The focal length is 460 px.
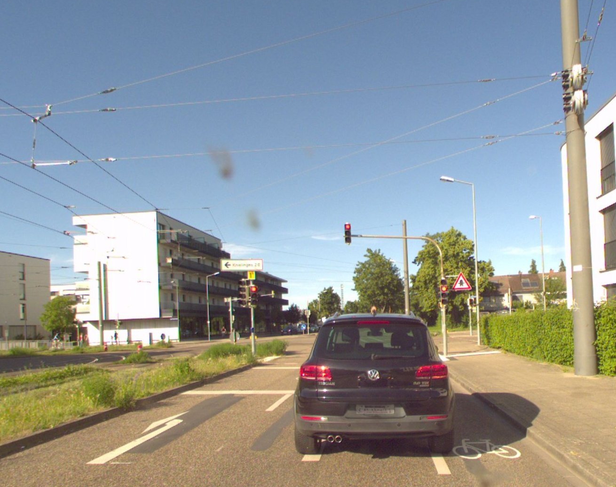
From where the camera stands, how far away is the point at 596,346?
31.4ft

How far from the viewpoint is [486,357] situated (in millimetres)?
15823

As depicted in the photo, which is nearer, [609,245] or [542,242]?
[609,245]

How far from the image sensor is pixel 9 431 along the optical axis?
6.43m

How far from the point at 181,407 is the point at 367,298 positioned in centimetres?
6218

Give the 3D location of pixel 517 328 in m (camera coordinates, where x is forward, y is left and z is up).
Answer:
(15.59, -7.75, -3.00)

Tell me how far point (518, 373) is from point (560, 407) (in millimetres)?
4473

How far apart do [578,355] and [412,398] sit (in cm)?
739

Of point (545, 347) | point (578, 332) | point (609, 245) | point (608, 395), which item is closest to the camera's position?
point (608, 395)

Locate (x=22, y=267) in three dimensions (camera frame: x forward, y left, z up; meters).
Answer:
(73.86, 40.65, -4.16)

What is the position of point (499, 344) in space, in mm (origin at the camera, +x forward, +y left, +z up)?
(18468, -8383, -4250)

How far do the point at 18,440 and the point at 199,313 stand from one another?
203 feet

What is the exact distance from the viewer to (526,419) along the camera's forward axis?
19.0 ft

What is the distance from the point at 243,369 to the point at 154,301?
47.7m

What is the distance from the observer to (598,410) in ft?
19.5

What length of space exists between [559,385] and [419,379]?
224 inches

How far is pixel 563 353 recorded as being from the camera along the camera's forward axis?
1160cm

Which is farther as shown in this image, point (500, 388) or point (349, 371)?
point (500, 388)

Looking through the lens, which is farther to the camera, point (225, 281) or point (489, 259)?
point (225, 281)

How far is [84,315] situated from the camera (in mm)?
61459

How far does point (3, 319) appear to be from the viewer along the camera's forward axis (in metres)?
69.2

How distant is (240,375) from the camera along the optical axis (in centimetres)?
1345

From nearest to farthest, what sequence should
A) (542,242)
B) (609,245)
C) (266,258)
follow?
(609,245), (266,258), (542,242)
